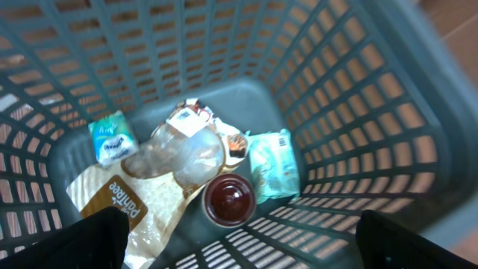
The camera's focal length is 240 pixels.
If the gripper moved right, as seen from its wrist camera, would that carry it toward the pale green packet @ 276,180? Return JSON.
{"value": "yes"}
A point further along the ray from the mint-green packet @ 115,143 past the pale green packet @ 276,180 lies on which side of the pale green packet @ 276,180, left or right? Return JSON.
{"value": "right"}
